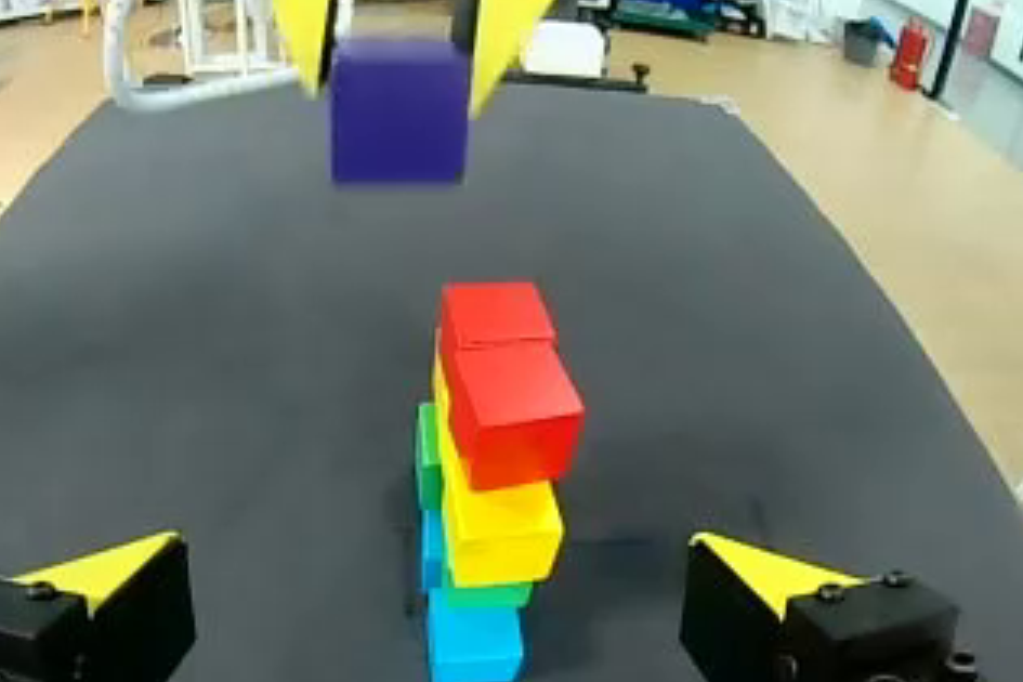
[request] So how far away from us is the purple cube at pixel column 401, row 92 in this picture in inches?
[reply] 5.8
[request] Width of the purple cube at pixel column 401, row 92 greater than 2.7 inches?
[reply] No
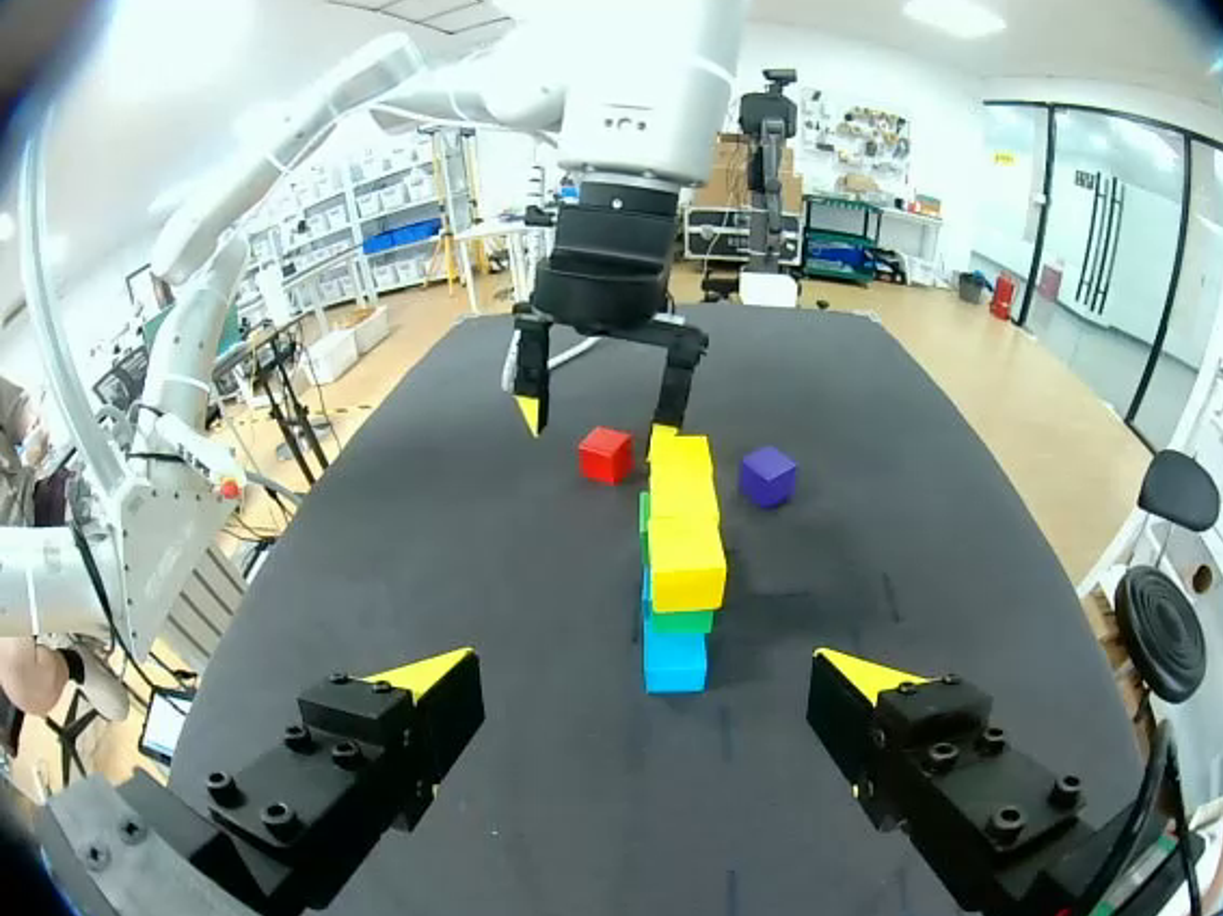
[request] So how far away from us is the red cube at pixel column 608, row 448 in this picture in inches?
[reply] 13.4
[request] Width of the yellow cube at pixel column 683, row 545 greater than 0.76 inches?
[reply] Yes
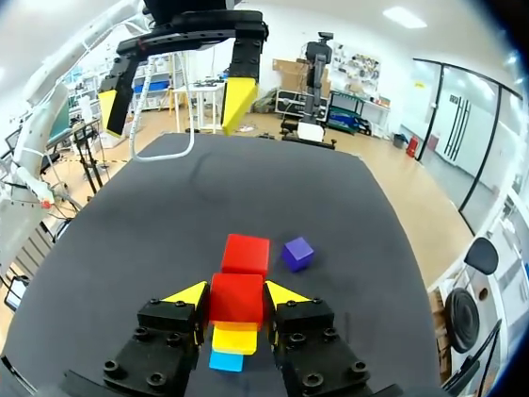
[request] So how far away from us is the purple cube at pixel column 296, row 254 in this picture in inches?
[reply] 9.7
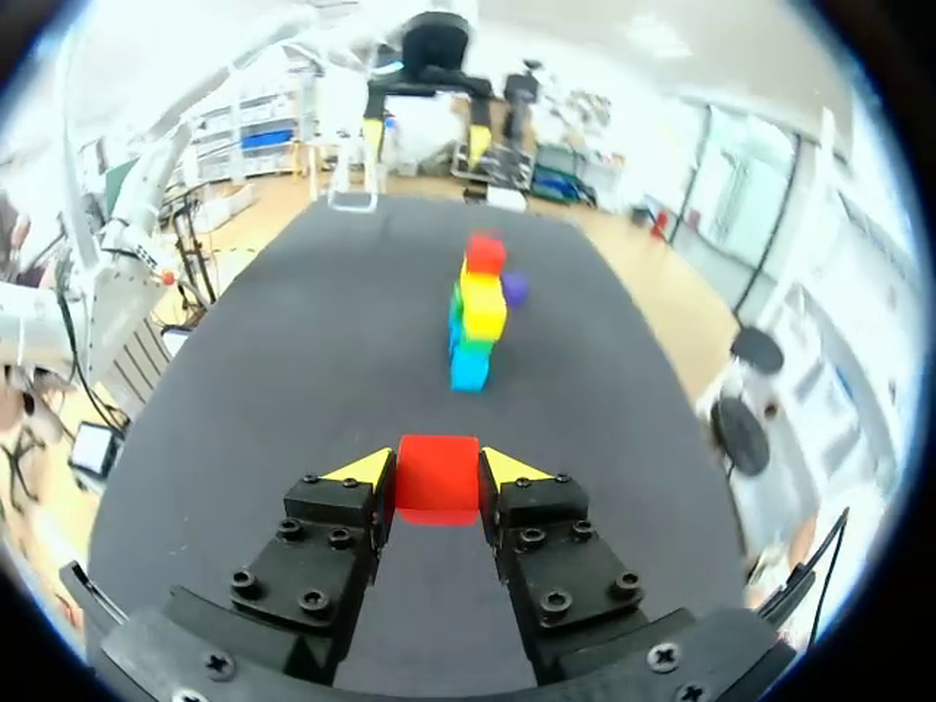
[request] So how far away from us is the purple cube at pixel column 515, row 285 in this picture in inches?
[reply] 16.1
